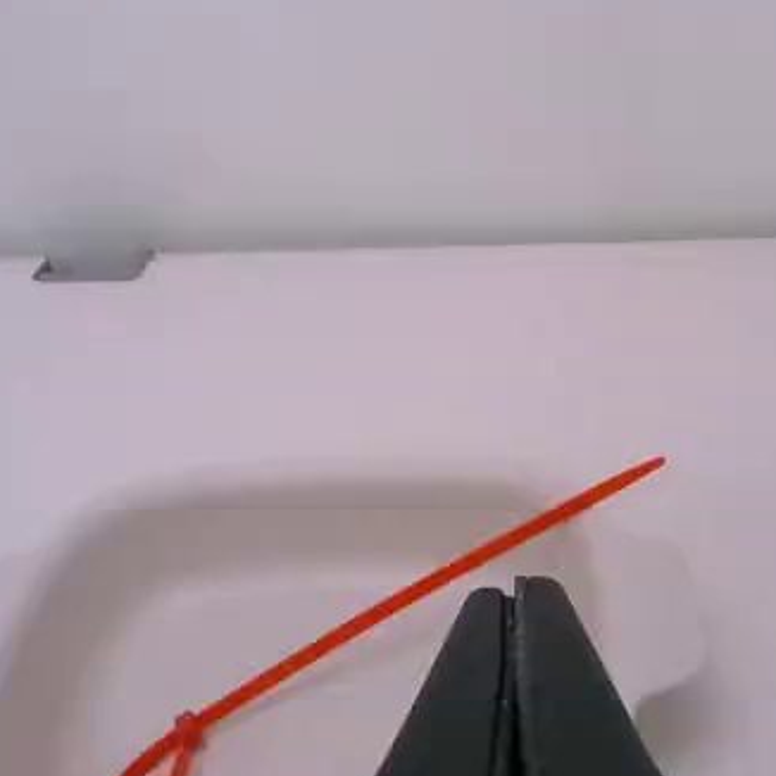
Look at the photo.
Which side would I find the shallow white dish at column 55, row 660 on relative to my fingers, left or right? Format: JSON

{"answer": "left"}

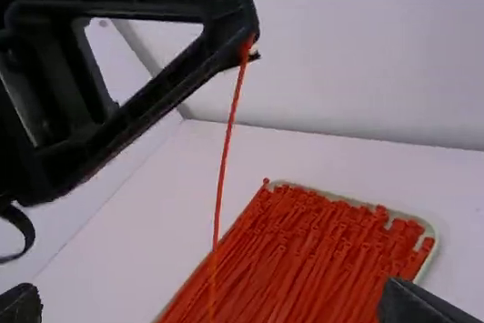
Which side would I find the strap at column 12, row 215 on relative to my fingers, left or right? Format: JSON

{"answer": "left"}

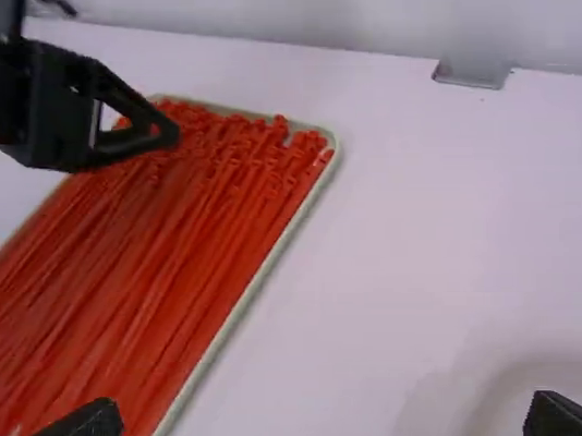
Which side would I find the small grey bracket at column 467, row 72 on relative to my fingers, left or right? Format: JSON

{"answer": "right"}

